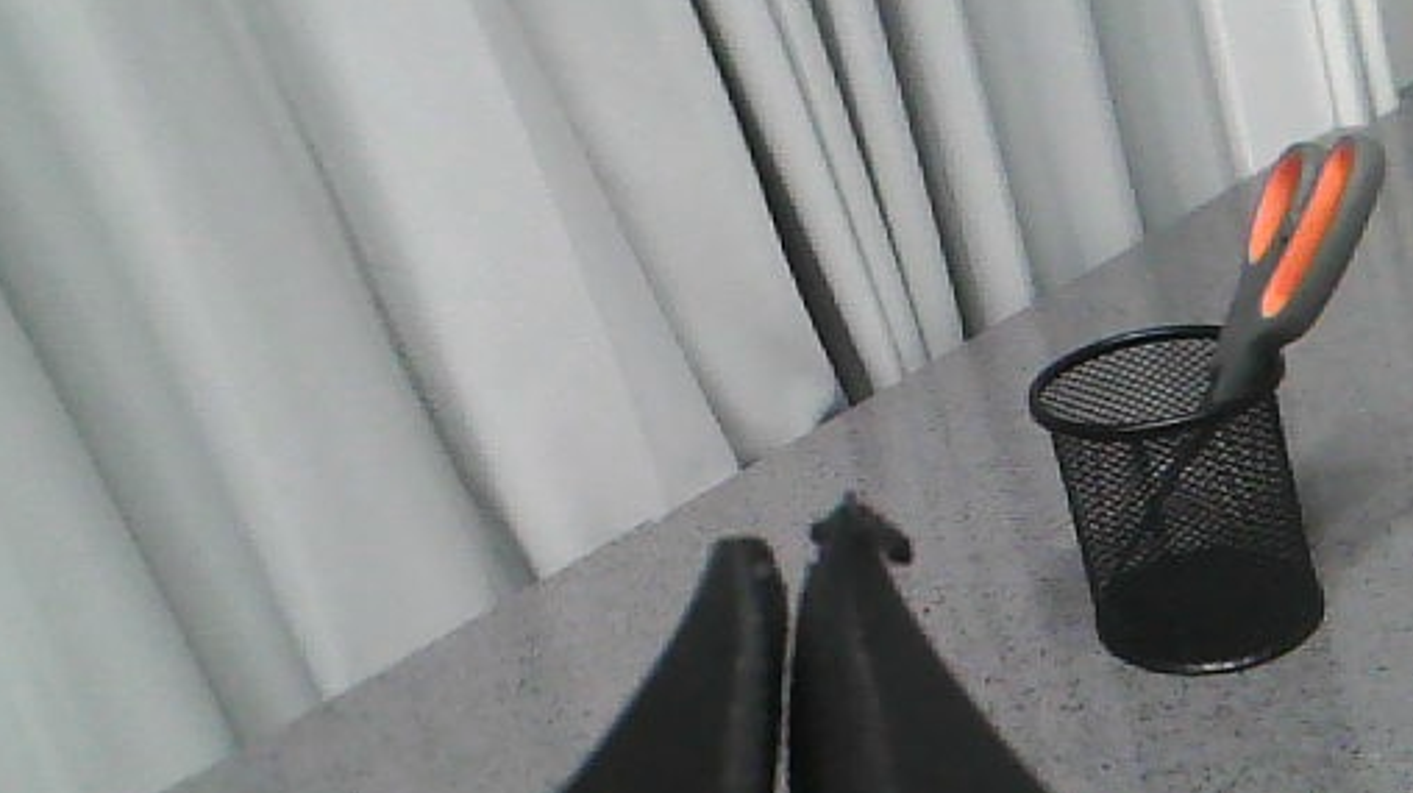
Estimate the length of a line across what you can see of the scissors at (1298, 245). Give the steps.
Real span ≈ 10.0 cm
Edge pixels: (1237, 400), (1342, 136)
Apparent span = √((1342 - 1237)² + (400 - 136)²) = 284 px
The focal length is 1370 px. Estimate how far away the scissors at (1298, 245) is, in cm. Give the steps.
Distance from the camera = focal length × real span / apparent span = 1370 × 10.0 / 284 = 48.2 cm
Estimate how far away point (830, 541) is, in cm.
11.0
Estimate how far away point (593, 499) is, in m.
0.698
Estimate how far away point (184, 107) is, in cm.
57.2
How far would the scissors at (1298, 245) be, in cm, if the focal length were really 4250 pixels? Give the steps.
Distance from the camera = focal length × real span / apparent span = 4250 × 10.0 / 284 = 149.6 cm
